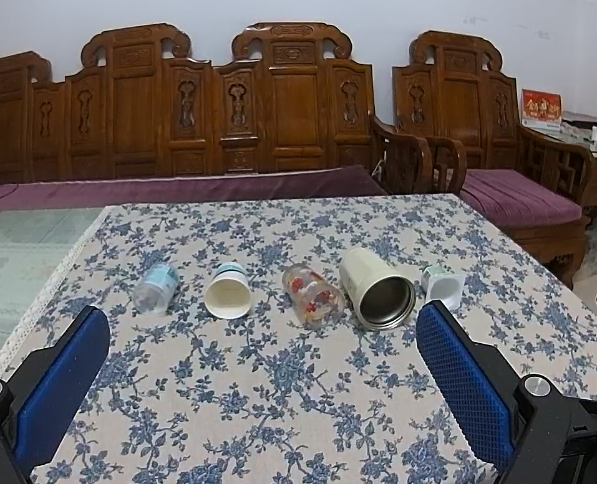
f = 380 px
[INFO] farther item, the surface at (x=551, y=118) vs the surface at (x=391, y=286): The surface at (x=551, y=118).
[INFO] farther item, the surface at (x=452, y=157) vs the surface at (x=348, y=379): The surface at (x=452, y=157).
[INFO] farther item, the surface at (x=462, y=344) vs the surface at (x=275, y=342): The surface at (x=275, y=342).
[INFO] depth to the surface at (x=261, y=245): 0.789 metres.
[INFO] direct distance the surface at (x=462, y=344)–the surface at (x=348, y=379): 0.404 metres.
